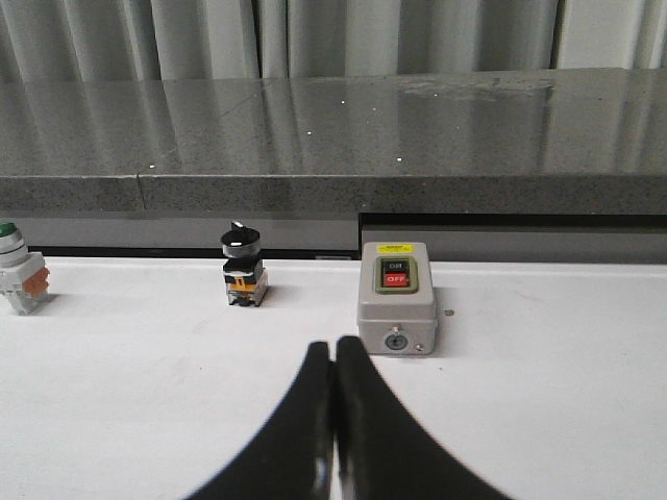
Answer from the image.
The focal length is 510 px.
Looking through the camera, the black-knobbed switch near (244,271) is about 45.1 centimetres away.
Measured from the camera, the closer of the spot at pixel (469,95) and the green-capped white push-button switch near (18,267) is the green-capped white push-button switch near (18,267).
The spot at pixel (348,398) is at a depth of 8.6 centimetres.
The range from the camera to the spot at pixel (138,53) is 109.3 centimetres.
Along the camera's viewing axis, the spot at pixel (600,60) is 100.9 centimetres out.
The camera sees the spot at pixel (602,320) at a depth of 43.0 centimetres.
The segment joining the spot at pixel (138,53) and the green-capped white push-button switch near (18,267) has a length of 77.5 centimetres.
